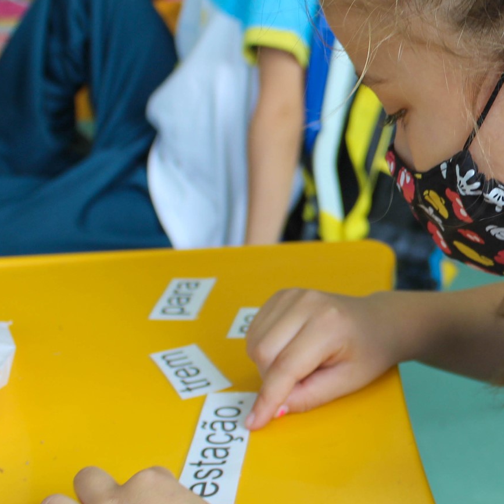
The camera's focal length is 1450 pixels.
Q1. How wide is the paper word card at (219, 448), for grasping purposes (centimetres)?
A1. Around 3.3 cm.

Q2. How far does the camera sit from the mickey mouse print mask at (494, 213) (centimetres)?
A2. Around 86.1 cm.

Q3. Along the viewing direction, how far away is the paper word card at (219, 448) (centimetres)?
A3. Around 87.4 cm.

